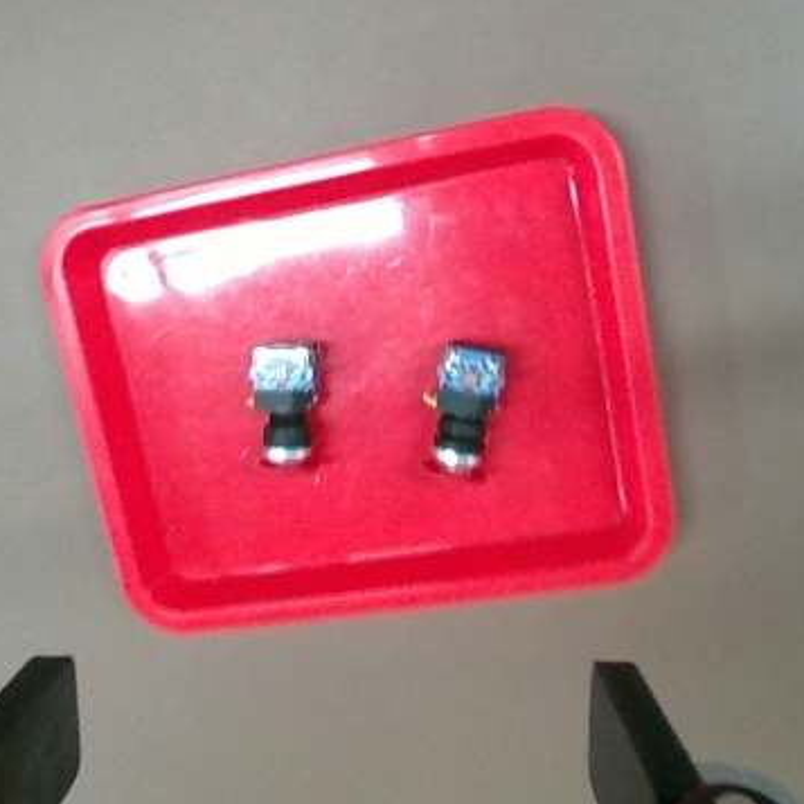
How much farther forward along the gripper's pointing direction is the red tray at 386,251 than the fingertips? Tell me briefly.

The red tray at 386,251: 0.352m.

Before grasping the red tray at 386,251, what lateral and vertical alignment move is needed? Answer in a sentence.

Jog 0.007m to the right and 0.108m up.

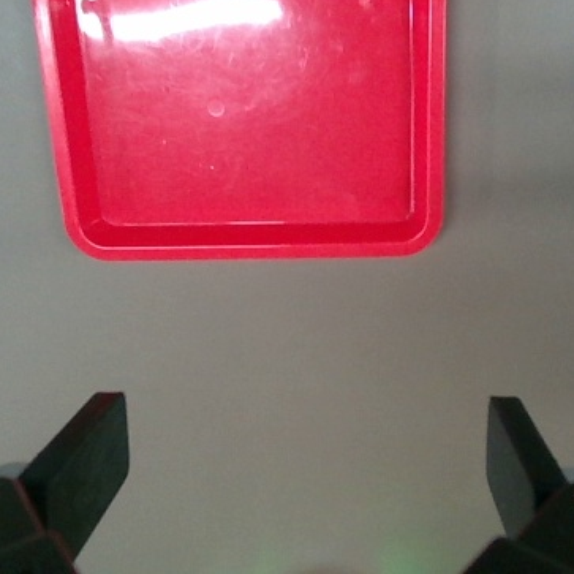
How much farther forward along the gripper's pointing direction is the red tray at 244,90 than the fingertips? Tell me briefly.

The red tray at 244,90: 0.383m.

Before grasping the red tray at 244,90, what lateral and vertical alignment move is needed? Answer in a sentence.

Jog 0.080m to the left and 0.125m up.

